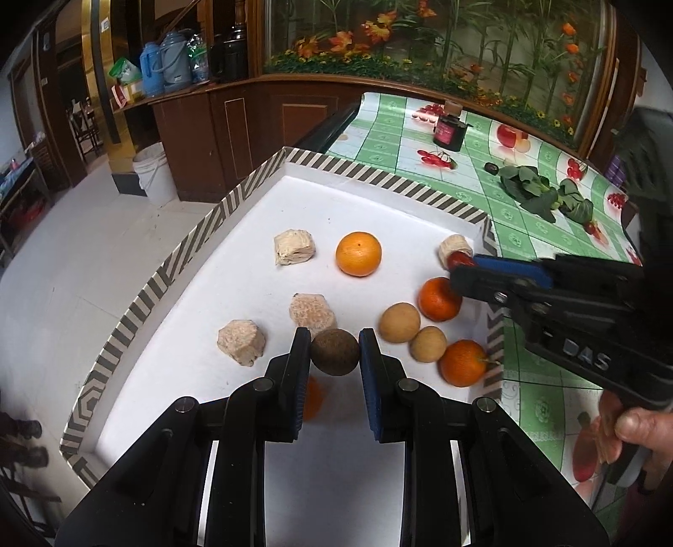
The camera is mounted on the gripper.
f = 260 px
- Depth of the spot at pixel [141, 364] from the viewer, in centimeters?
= 13.3
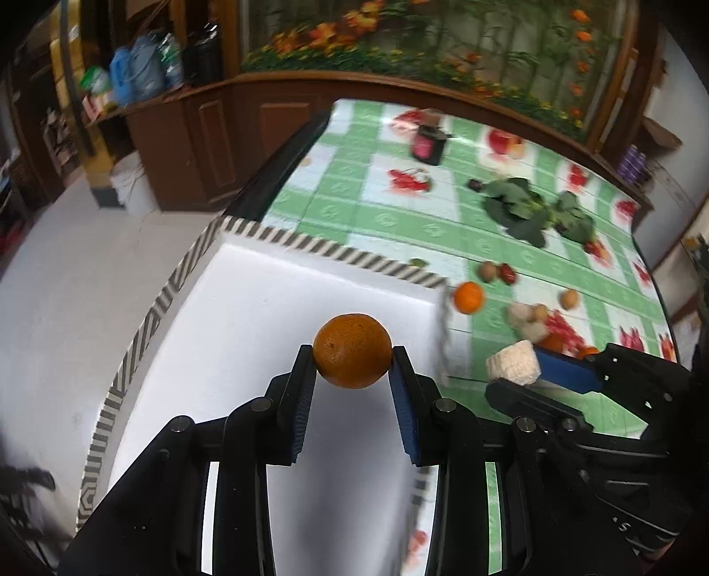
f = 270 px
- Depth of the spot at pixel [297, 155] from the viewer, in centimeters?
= 38.1
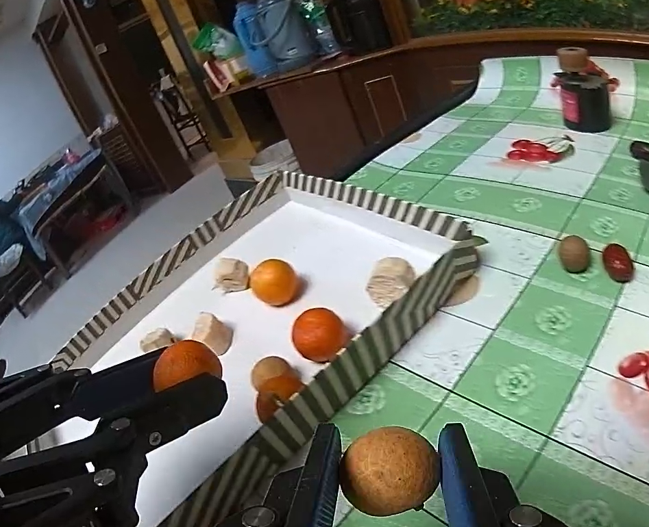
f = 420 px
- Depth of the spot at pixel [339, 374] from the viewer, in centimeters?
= 21.3
